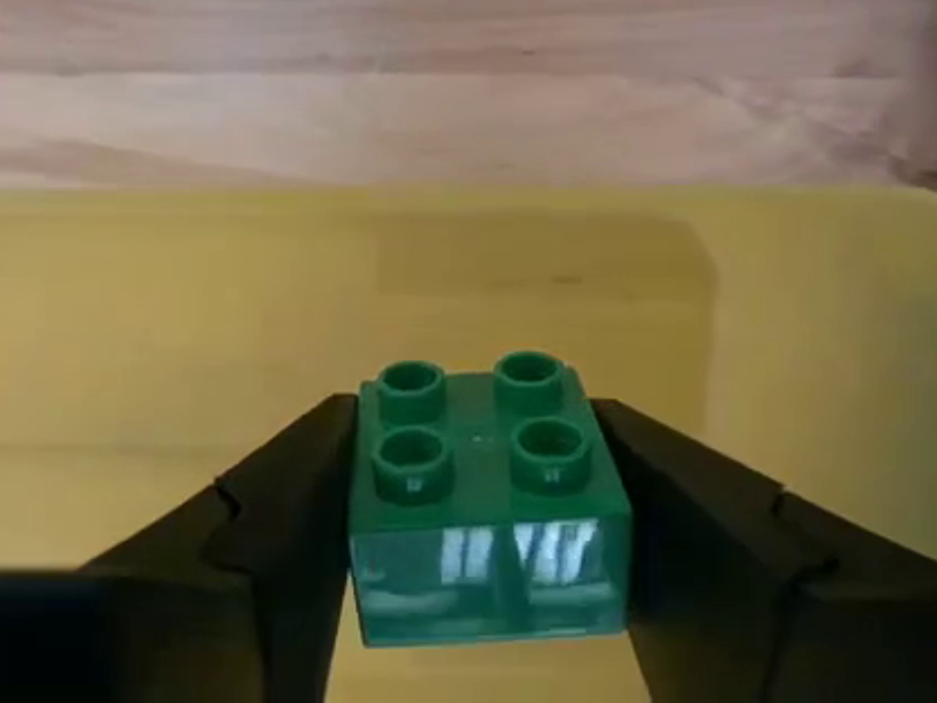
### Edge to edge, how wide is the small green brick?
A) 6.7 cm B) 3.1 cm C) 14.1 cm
B)

